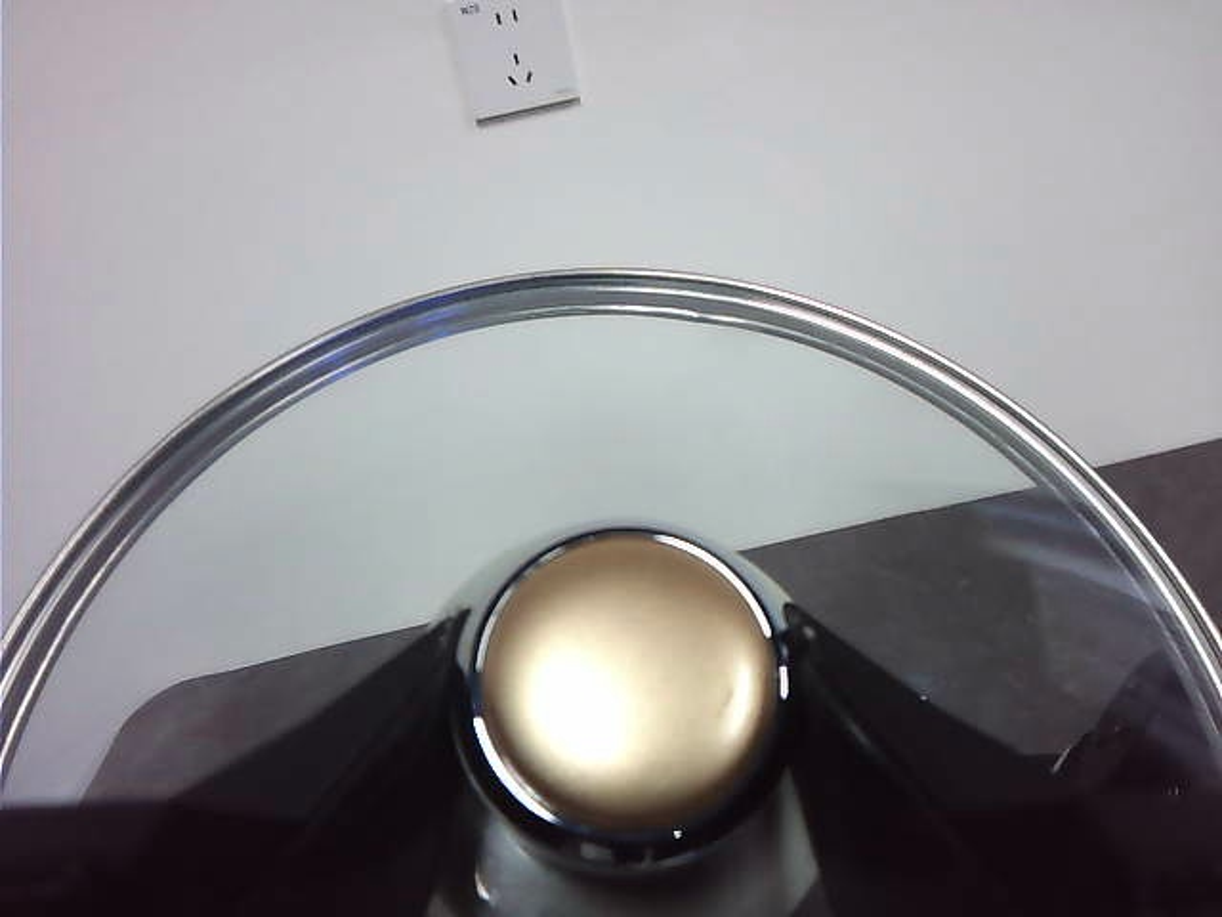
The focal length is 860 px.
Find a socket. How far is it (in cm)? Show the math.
Position in the image: (510, 56)
Opposite edges: (454, 65), (570, 40)
Size in the image = √((570 − 454)² + (65 − 40)²) = 119 px
Actual size ≈ 9.8 cm
Distance = focal length × actual size ÷ size in the image = 860 × 9.8 ÷ 119 = 70.8 cm
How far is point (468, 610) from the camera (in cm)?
12.7
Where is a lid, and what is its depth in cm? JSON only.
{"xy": [573, 308], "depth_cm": 27.7}
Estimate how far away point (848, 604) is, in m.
0.790
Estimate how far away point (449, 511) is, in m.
0.825
